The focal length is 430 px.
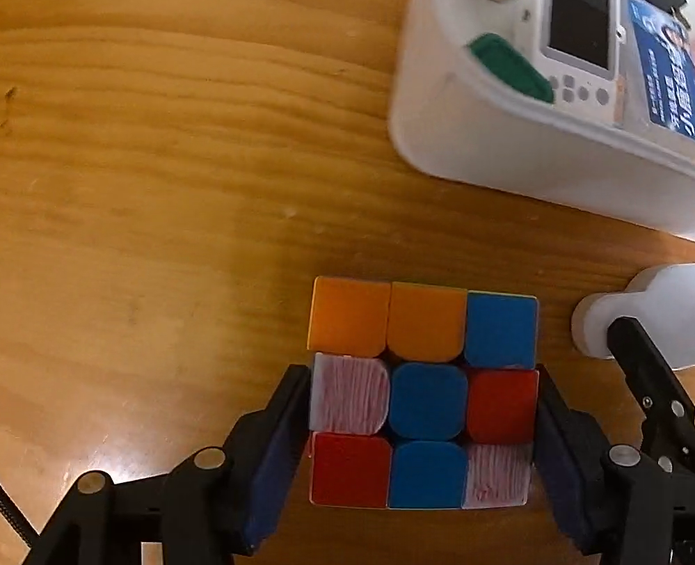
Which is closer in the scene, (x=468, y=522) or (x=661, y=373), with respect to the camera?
(x=661, y=373)

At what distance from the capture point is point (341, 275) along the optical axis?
0.509ft

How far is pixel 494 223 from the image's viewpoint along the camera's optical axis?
6.43 inches

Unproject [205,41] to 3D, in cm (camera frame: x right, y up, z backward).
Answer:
(-6.2, 9.7, -15.0)

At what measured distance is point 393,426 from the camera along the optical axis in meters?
0.091

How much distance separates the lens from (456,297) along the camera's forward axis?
0.305ft

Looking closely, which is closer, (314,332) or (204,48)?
(314,332)

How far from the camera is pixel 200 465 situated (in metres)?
0.074

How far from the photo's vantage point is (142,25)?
5.77 inches

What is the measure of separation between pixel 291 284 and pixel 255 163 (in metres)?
0.047

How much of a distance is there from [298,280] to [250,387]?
43mm

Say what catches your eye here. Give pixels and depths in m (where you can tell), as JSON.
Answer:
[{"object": "bin", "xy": [482, 133]}, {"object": "wooden table", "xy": [134, 147], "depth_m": 0.146}, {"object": "blue card", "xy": [673, 74]}, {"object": "puzzle cube", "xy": [423, 401], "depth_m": 0.091}]

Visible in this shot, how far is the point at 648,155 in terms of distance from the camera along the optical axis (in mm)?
94

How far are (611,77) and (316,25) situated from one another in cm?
13.8

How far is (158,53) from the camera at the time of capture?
14.8 centimetres

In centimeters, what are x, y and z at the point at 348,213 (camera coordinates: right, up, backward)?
(0.0, 2.5, -15.6)

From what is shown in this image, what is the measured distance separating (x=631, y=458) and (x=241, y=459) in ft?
0.249

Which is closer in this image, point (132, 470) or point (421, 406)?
point (421, 406)
